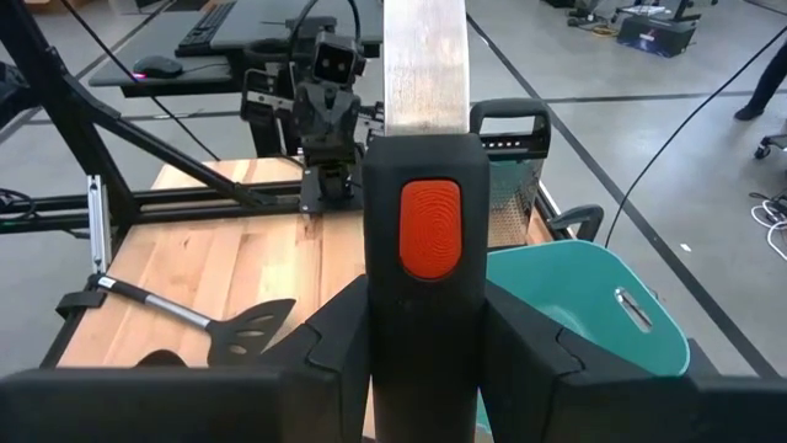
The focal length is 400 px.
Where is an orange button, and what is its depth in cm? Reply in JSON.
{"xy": [431, 215], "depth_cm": 7.9}
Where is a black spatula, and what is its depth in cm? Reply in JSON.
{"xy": [241, 334], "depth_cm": 51.8}
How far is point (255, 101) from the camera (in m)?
0.45
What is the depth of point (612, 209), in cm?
204.2
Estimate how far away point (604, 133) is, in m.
2.60
